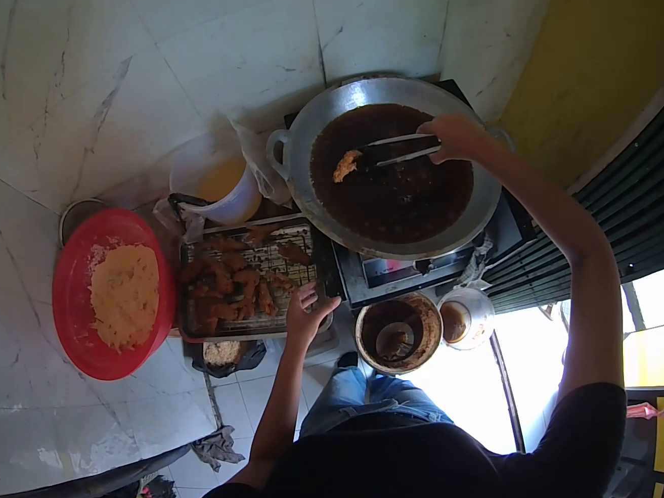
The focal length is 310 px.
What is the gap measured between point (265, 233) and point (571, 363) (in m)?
0.684

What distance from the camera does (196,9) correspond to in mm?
377

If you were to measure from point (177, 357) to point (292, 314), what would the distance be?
100.4 cm

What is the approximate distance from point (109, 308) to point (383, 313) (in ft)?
3.537

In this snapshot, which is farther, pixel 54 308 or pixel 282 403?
pixel 54 308

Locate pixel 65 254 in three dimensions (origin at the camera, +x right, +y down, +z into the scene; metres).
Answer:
(-0.766, 0.034, 0.654)

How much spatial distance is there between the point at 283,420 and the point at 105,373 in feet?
1.861

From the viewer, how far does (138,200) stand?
80.3cm

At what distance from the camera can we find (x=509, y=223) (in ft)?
1.951

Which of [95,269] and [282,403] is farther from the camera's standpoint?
[95,269]

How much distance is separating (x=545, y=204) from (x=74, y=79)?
797mm

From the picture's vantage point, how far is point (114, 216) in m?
0.675

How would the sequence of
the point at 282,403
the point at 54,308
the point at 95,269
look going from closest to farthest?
the point at 282,403, the point at 54,308, the point at 95,269

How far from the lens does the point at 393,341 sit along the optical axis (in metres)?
1.271

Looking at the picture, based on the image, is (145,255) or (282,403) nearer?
(282,403)

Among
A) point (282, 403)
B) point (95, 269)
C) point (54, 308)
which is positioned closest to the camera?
point (282, 403)

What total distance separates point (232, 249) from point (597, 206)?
872 mm

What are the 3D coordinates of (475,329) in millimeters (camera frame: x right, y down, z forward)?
(654, 373, 1280)

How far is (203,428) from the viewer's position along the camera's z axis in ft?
3.848

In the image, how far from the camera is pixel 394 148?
60.9 centimetres

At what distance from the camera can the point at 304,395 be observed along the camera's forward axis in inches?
49.89

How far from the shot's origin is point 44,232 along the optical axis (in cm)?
64.5

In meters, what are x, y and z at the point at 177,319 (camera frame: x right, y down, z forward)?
(-0.393, 0.188, 0.716)
